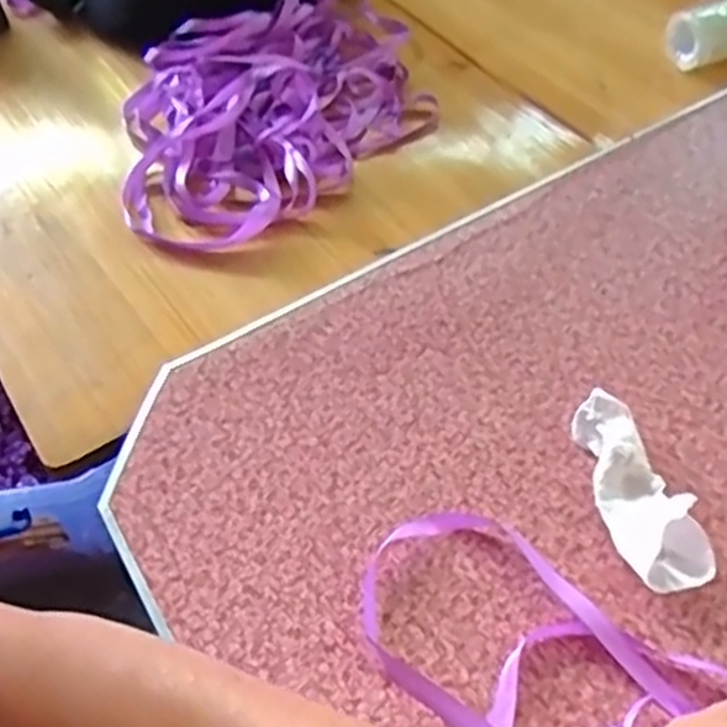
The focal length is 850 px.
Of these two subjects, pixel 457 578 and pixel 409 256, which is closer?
pixel 457 578

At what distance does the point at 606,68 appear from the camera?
0.730m

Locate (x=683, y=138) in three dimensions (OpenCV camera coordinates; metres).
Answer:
(0.232, -0.163, 0.608)

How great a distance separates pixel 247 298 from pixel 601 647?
12.32 inches

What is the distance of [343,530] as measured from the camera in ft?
1.434

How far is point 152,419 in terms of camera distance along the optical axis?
0.483m

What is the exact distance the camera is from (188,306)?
0.574 metres

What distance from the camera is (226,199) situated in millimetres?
623

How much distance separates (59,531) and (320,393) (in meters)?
0.725

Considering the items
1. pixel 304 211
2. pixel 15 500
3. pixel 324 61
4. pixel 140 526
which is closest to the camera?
pixel 140 526

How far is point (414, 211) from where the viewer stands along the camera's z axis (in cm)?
62.0

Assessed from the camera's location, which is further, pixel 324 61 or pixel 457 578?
pixel 324 61

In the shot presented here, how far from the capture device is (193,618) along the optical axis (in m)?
0.413

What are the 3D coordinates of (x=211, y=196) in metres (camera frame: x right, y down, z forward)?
(-0.111, -0.122, 0.619)

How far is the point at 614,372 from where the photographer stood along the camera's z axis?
487 millimetres

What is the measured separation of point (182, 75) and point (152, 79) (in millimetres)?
26

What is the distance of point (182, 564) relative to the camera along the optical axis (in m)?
0.431

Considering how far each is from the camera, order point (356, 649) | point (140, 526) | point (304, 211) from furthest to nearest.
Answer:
point (304, 211)
point (140, 526)
point (356, 649)

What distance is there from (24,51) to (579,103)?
497mm

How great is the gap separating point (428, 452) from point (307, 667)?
12.9cm

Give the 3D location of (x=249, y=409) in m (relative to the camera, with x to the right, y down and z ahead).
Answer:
(-0.065, 0.026, 0.485)

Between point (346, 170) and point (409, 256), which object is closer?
point (409, 256)

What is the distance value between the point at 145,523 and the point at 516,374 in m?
0.221
